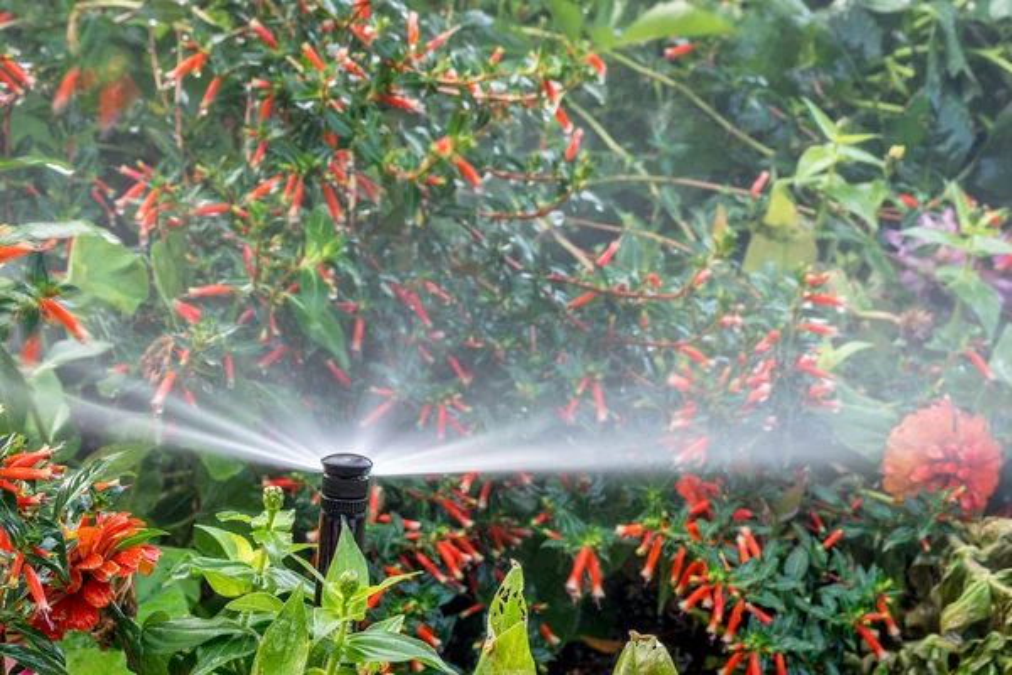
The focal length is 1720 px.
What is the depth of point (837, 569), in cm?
137.5
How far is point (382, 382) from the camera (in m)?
1.394
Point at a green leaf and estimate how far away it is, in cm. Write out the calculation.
Pixel: (188, 633)
Opposite edges: (142, 638), (248, 628)
Apparent span = √((248 - 142)² + (638 - 628)²) = 106 px
Actual span ≈ 5.5 cm
Distance from the camera = focal length × actual span / apparent span = 1720 × 5.5 / 106 = 89.2 cm
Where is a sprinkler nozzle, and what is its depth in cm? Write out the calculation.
Pixel: (343, 505)
Opposite edges: (317, 603), (353, 454)
Apparent span = √((353 - 317)² + (603 - 454)²) = 153 px
Actual span ≈ 8.3 cm
Distance from the camera = focal length × actual span / apparent span = 1720 × 8.3 / 153 = 93.3 cm
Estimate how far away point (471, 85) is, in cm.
129.1
